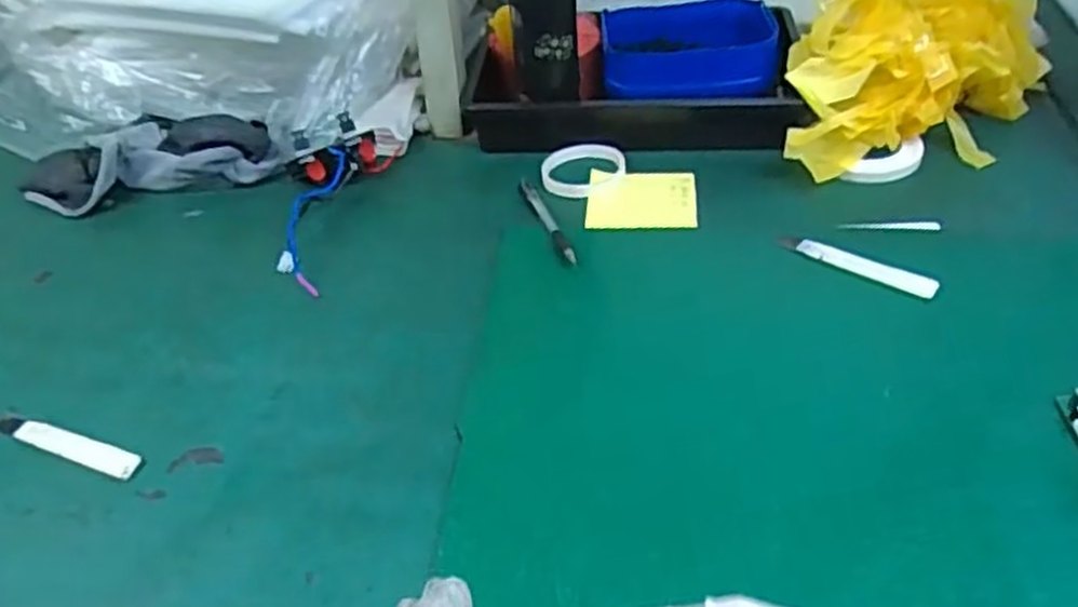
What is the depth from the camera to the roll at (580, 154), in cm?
87.3
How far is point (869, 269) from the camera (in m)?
0.723
